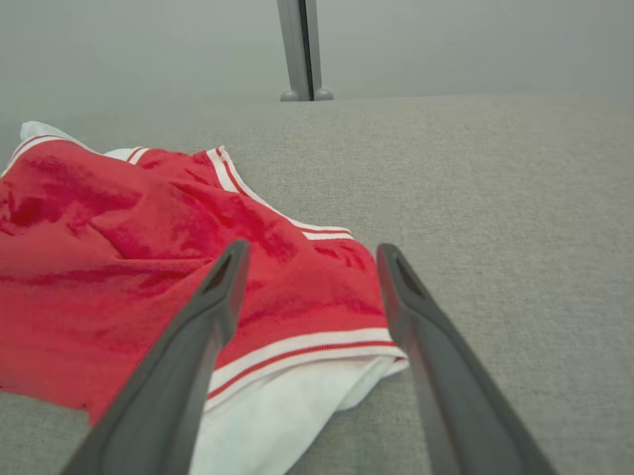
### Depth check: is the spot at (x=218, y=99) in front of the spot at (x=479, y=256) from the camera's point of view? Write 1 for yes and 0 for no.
0

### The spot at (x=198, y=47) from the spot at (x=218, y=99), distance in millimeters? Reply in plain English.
Roughly 103 mm in a straight line.

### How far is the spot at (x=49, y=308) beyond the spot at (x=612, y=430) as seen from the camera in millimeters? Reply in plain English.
Approximately 41 mm.

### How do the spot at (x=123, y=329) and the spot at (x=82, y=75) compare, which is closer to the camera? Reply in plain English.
Closer: the spot at (x=123, y=329)

